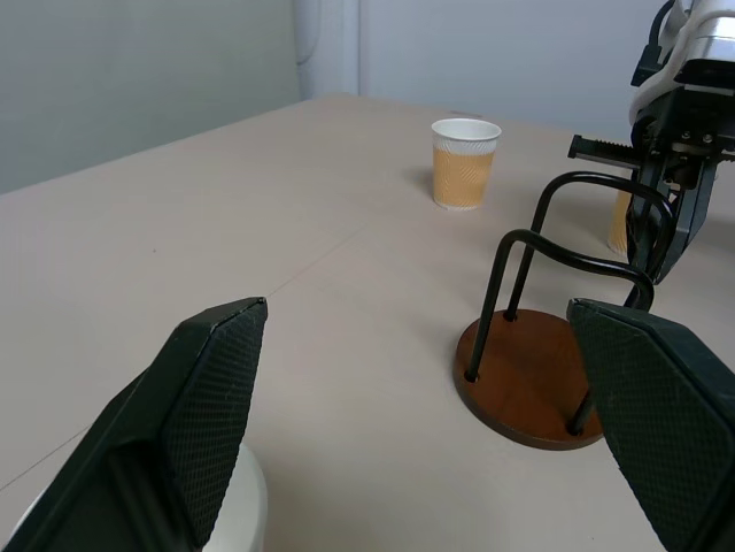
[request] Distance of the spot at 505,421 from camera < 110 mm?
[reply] no
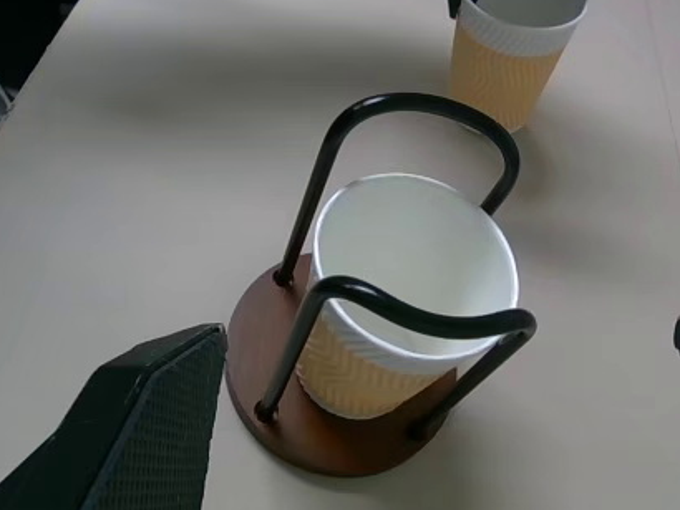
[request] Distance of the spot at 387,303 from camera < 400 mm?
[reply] yes
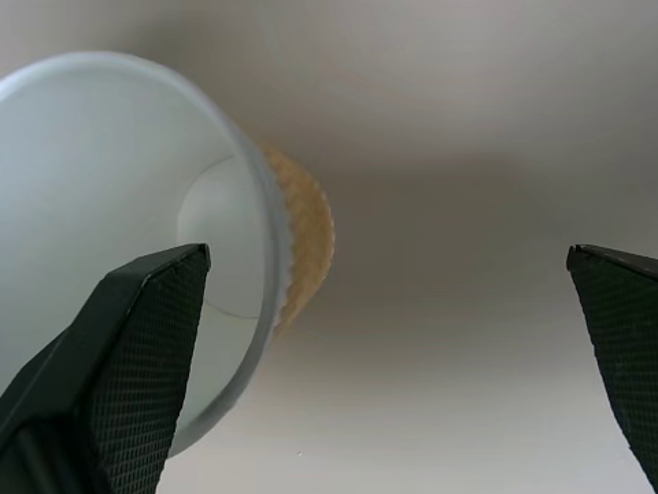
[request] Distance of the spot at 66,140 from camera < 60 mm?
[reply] no
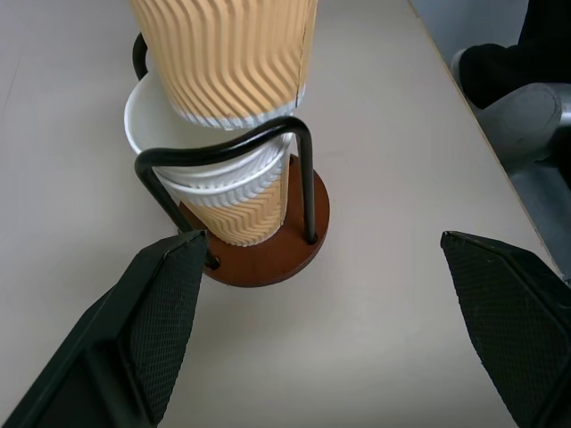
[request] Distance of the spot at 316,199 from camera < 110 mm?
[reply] no
